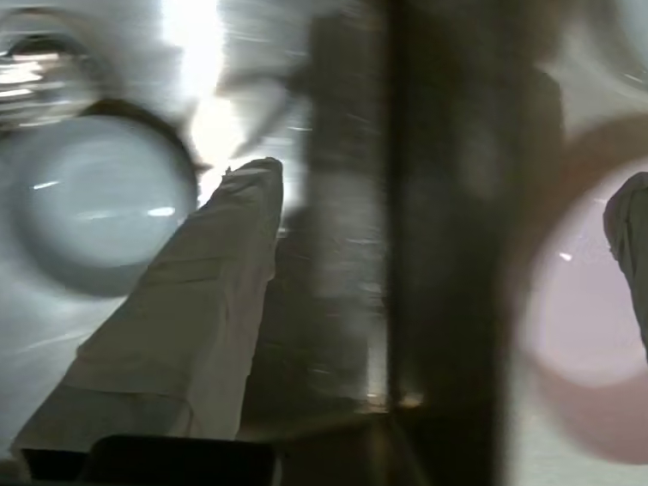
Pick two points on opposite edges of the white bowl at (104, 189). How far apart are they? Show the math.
Actual size ≈ 13.5 cm
Opposite edges: (104, 116), (104, 294)
Size in the image = 294 - 116 = 178 px
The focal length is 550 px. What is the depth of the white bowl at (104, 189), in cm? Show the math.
Depth = focal length × actual size / size in the image = 550 × 13.5 / 178 = 41.7 cm
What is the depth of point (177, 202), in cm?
42.4
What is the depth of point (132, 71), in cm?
40.5
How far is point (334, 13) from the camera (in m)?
0.431
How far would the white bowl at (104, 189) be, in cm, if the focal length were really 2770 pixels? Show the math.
Depth = focal length × actual size / size in the image = 2770 × 13.5 / 178 = 210.1 cm
